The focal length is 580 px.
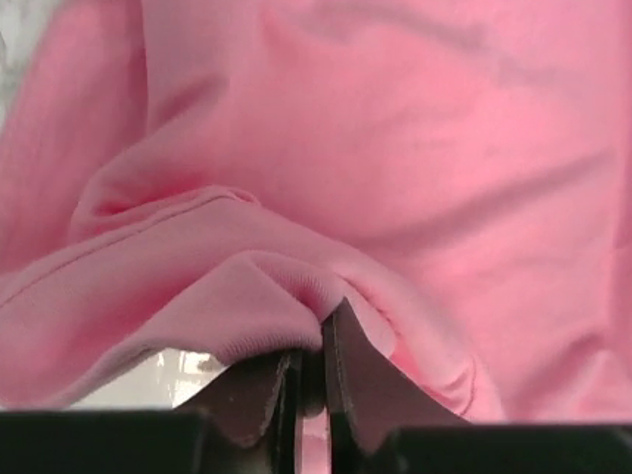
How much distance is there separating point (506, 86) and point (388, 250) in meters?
0.09

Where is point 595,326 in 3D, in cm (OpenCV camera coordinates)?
(15.3, 4.9, 31.2)

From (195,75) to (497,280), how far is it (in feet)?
0.56

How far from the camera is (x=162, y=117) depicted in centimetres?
19.6

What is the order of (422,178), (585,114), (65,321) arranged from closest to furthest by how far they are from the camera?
(65,321)
(422,178)
(585,114)

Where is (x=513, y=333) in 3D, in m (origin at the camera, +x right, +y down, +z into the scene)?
(0.100, 0.049, 0.290)

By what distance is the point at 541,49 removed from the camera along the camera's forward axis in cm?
24.9

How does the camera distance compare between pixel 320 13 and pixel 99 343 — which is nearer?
pixel 99 343

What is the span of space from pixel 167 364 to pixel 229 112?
0.327 feet

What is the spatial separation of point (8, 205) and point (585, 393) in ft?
0.97

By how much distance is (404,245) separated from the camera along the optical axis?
0.25 meters

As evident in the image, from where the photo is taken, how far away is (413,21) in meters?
0.22

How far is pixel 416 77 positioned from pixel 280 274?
0.13 metres

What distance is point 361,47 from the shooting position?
0.712 feet

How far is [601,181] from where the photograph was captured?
0.28 metres

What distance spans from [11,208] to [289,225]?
3.57 inches

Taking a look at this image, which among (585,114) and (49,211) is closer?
(49,211)

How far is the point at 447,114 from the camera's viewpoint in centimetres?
24.2

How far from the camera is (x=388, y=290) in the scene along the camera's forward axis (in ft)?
0.66

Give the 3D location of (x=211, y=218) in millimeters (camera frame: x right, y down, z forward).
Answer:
(-32, -6, 176)

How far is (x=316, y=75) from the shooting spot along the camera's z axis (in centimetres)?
21.5

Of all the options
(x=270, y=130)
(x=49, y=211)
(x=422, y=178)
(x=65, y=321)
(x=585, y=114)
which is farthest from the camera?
(x=585, y=114)

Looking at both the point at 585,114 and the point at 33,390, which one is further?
the point at 585,114
